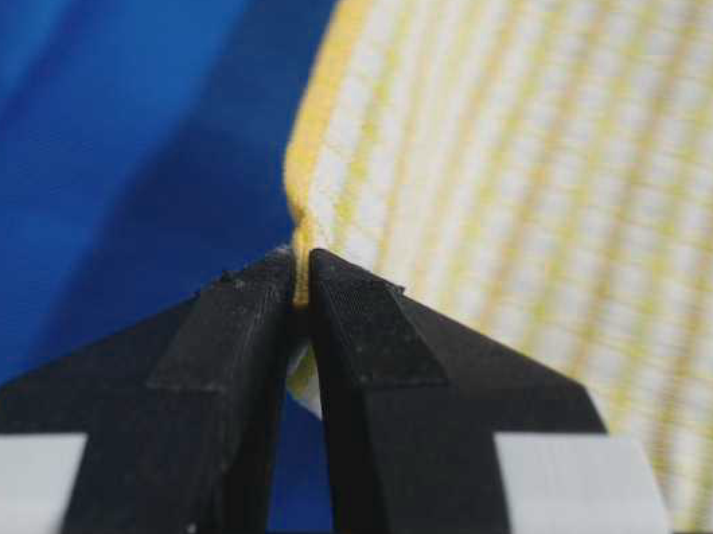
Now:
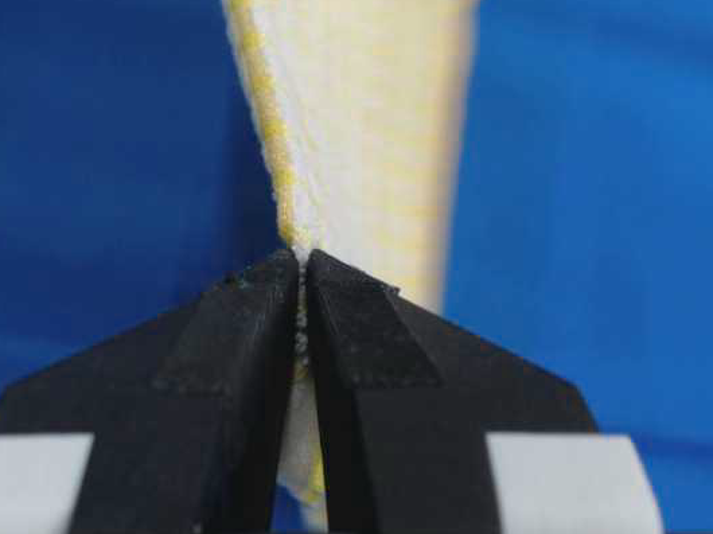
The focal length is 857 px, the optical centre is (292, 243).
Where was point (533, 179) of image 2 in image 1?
out of view
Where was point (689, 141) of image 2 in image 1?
out of view
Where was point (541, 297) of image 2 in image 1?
out of view
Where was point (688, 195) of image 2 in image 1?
out of view
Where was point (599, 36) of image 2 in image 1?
out of view
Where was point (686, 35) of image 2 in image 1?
out of view
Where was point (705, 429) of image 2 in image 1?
out of view
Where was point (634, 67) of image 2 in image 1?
out of view
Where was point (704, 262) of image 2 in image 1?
out of view
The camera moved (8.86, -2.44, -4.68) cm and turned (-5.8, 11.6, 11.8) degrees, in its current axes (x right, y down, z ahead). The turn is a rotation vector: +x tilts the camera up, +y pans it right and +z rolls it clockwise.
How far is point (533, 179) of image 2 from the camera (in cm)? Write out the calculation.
In image 1: out of view, so can't triangulate
Depth ≈ 32.2 cm
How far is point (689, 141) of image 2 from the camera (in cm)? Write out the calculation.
In image 1: out of view, so can't triangulate
Depth ≈ 33.9 cm
